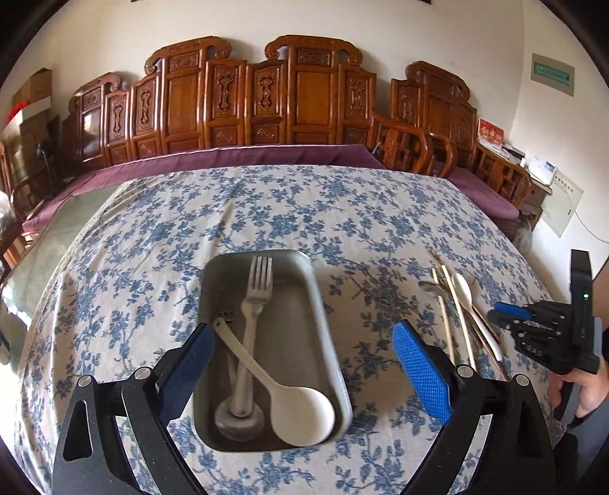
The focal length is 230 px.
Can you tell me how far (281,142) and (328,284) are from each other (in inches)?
41.42

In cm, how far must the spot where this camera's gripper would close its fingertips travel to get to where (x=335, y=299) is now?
17.0

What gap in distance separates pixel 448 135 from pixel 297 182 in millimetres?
1291

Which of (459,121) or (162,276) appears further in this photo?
(459,121)

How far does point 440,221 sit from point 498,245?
0.177 meters

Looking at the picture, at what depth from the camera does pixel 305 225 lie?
1.323 feet

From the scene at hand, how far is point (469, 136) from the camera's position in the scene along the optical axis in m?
1.144

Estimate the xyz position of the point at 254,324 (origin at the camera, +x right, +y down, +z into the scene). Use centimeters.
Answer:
(-5.2, 6.8, 23.2)

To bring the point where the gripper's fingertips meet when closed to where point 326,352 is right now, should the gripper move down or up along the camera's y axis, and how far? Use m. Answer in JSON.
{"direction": "down", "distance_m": 0.056}

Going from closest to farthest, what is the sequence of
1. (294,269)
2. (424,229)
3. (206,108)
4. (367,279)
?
(294,269) < (367,279) < (424,229) < (206,108)

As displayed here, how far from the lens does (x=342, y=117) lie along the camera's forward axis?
107.6 cm

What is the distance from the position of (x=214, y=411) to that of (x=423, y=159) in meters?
0.889

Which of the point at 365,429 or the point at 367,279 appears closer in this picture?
the point at 365,429

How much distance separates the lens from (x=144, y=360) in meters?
0.205

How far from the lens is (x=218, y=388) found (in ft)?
0.650

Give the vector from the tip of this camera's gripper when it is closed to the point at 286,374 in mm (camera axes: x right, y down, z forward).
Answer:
(-18, 83, 89)

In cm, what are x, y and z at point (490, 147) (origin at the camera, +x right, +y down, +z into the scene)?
(135.4, -81.4, 115.4)

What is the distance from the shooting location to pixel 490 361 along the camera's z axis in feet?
0.729

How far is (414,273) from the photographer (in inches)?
13.26

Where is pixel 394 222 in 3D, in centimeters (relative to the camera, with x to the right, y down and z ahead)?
(17.8, -7.3, 43.6)

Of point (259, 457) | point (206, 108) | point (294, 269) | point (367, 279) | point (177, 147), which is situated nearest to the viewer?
point (259, 457)

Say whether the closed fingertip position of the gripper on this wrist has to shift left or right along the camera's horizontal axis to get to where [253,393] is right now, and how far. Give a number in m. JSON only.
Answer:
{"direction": "left", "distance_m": 0.050}

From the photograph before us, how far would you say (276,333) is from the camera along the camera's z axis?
25.2 centimetres

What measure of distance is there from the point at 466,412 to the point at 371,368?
0.197m

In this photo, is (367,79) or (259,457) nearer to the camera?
(259,457)

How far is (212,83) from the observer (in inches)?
35.49

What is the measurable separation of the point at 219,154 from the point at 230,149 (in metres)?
0.083
